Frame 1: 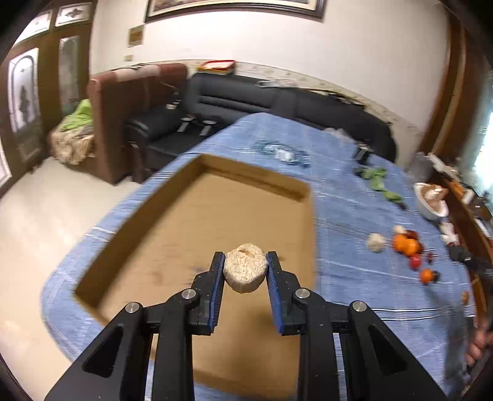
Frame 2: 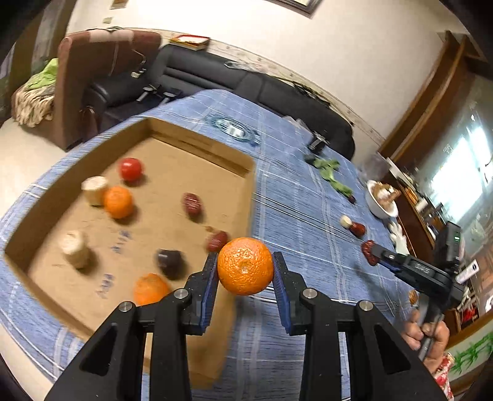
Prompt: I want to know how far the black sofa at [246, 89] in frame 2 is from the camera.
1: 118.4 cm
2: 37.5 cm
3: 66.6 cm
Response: 1: 118.4 cm

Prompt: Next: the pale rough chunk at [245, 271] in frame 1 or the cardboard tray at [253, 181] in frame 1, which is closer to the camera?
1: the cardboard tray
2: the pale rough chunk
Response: 2: the pale rough chunk

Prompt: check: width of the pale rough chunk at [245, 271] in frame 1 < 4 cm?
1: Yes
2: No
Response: 1: Yes

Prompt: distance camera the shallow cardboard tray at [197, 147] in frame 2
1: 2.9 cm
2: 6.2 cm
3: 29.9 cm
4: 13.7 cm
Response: 3: 29.9 cm

